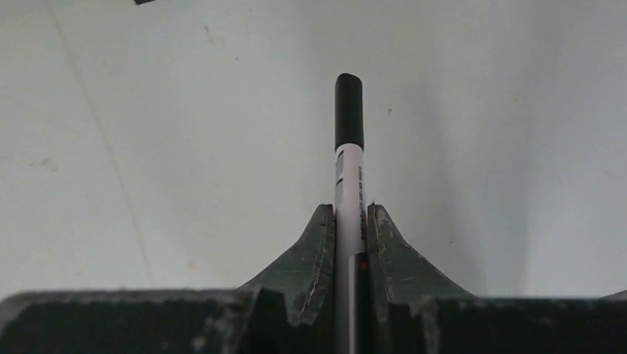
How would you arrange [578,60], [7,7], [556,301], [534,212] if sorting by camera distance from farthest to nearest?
1. [534,212]
2. [578,60]
3. [7,7]
4. [556,301]

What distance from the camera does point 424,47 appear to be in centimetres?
24.4

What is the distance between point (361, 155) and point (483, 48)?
0.135 meters

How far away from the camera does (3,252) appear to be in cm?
24.8

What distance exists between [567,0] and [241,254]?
24.6 centimetres

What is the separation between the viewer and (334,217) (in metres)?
0.130

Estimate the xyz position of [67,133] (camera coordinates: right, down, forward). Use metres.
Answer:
(-0.124, -0.022, 0.235)

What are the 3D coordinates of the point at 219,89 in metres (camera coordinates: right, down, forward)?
(-0.049, -0.046, 0.238)

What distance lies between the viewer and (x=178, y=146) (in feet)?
0.799

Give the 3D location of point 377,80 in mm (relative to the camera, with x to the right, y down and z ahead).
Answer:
(36, -54, 246)

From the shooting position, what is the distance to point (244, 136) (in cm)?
24.6

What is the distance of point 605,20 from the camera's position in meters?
0.253

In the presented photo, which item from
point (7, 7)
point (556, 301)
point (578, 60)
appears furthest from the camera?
point (578, 60)

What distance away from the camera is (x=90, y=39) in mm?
224

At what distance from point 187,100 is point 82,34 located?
5.6cm

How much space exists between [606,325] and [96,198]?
254 millimetres

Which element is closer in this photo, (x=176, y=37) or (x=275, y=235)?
(x=176, y=37)

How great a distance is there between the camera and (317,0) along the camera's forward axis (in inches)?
9.07

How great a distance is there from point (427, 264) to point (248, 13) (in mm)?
179

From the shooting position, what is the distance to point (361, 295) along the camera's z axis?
103 millimetres

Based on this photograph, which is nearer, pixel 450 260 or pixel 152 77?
pixel 152 77

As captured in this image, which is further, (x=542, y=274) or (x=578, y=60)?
(x=542, y=274)

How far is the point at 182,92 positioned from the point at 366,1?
108 millimetres
